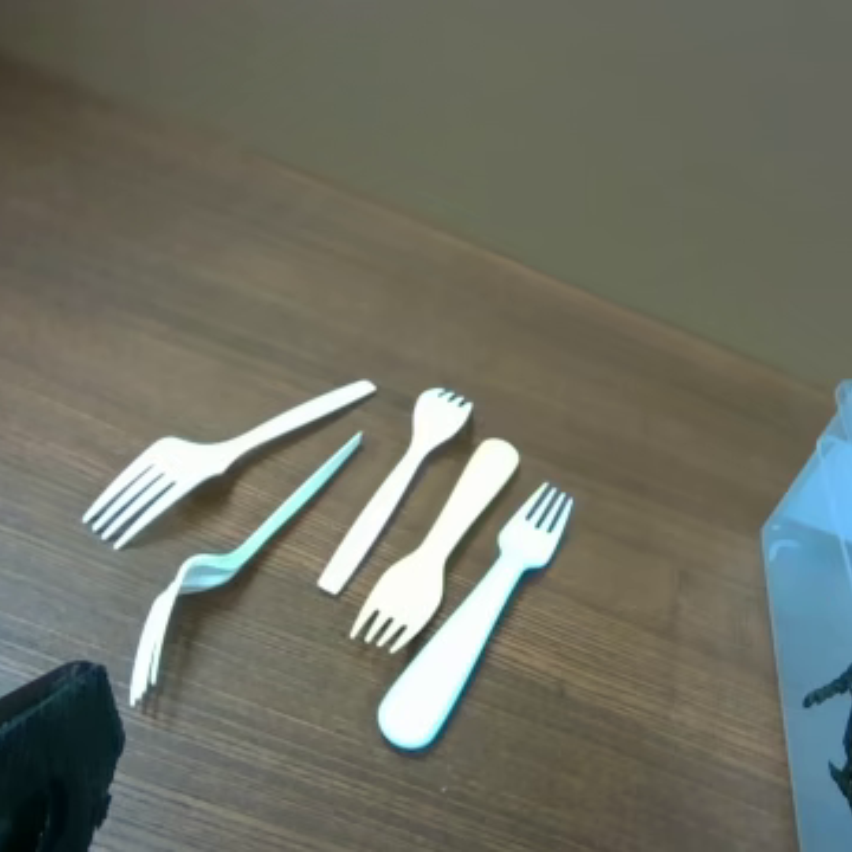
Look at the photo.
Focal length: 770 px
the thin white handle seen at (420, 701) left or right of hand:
left
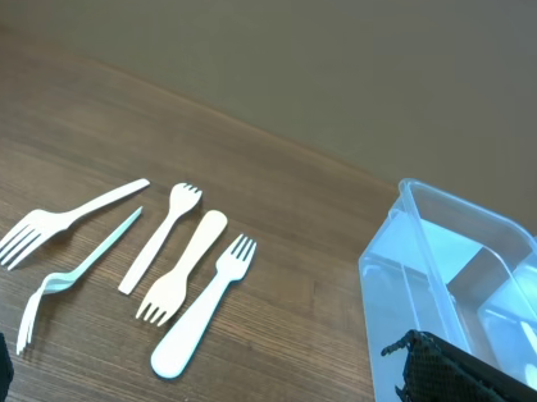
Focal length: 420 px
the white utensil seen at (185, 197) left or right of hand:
left
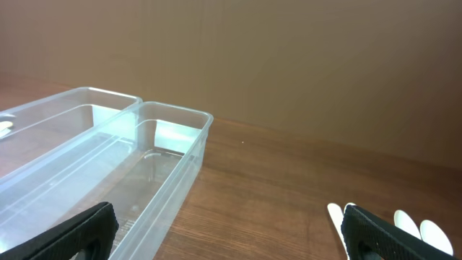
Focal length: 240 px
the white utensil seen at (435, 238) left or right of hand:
right
